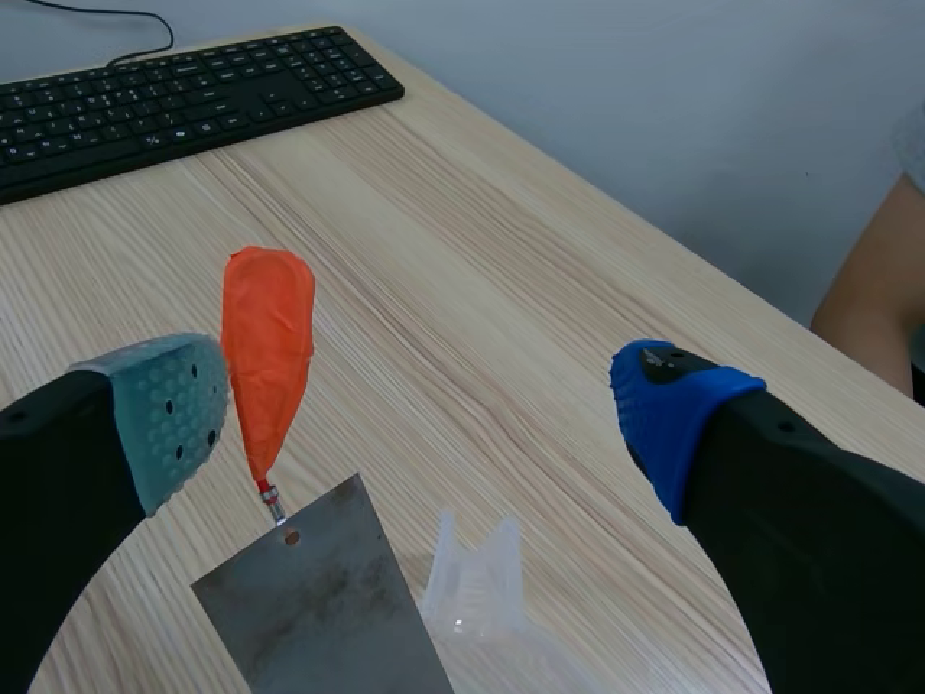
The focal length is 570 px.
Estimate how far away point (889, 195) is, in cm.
52.6
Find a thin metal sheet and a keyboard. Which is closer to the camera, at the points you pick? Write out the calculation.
Thin metal sheet: pixel (317, 606), depth ≈ 13.4 cm
Keyboard: pixel (172, 96), depth ≈ 42.8 cm
Comparison: 13.4 < 42.8
Closer to the camera: thin metal sheet
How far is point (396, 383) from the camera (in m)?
0.306
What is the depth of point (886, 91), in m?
0.632
